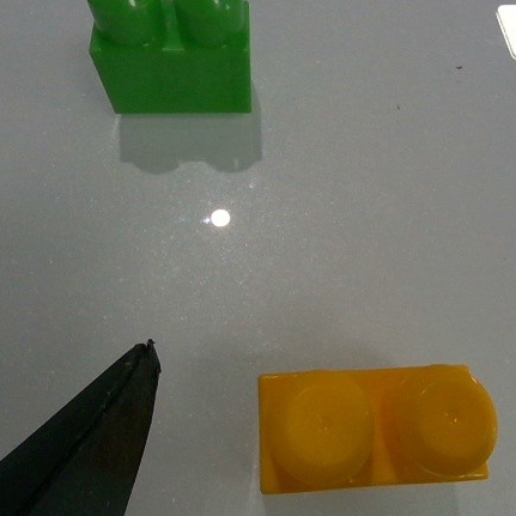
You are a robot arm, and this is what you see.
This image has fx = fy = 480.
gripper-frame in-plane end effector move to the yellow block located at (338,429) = Right: 0.1 inches / down: 1.1 inches.
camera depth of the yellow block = 4.5 inches.
